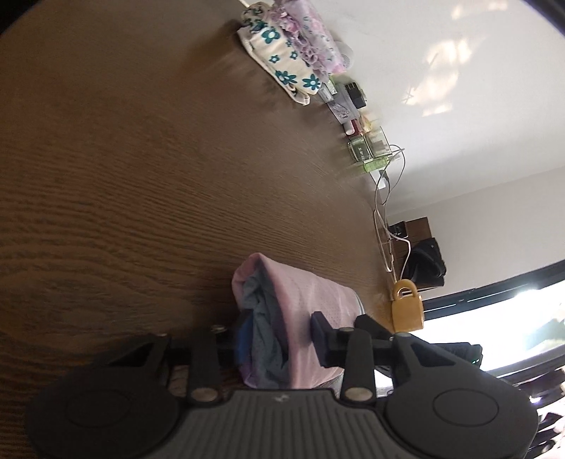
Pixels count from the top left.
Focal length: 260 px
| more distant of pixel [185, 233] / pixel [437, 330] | pixel [437, 330] |
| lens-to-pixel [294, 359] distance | 133 mm |
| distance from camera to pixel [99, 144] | 104 mm |
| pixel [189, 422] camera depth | 49 mm |
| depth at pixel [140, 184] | 125 mm |
